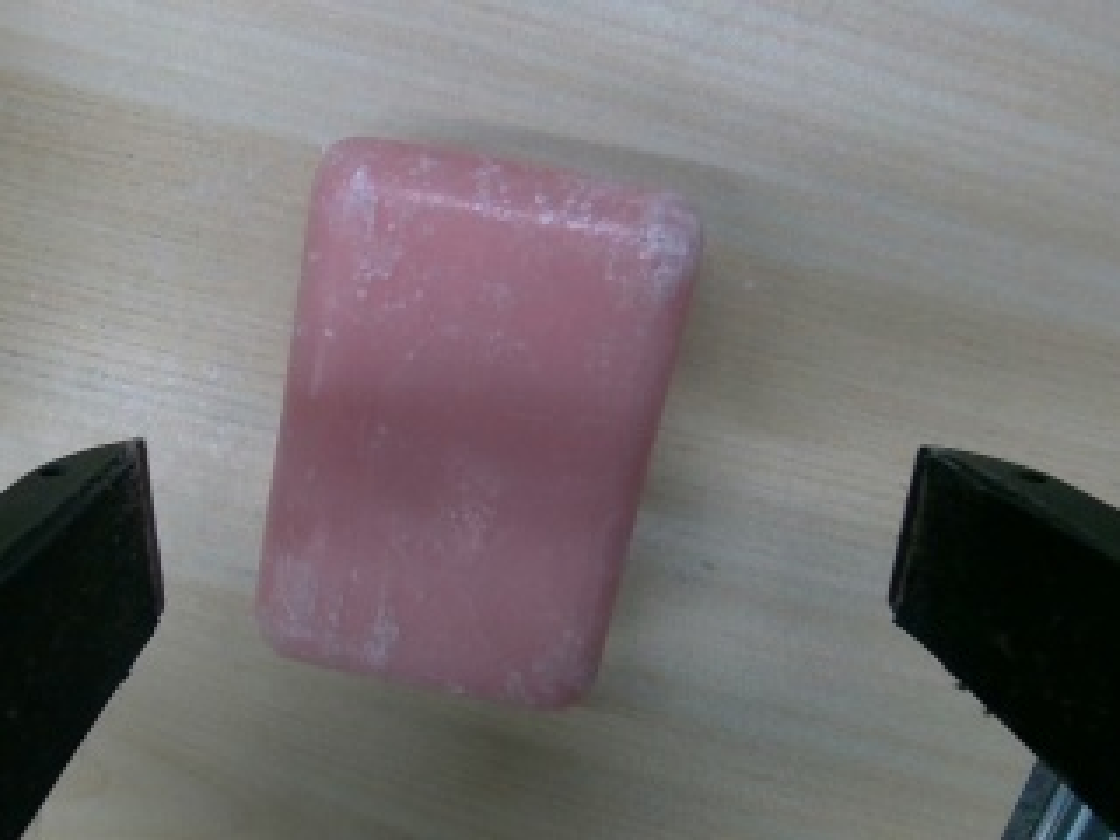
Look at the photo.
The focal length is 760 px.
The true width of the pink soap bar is 0.050 metres.
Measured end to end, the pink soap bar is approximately 0.073 metres.
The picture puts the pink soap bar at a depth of 0.101 metres.
